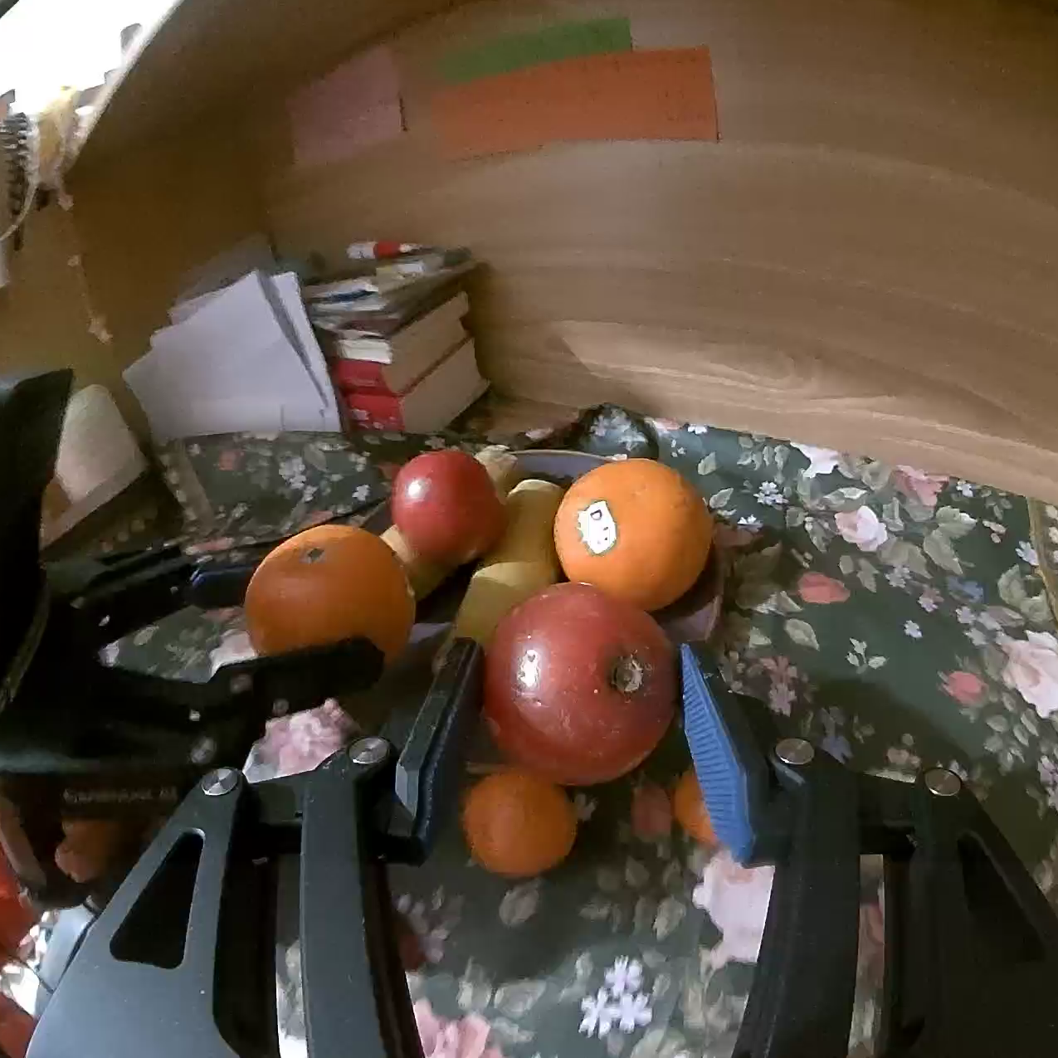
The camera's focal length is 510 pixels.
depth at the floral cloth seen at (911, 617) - 209 mm
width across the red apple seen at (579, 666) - 45 mm
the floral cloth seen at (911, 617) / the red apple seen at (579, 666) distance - 195 mm
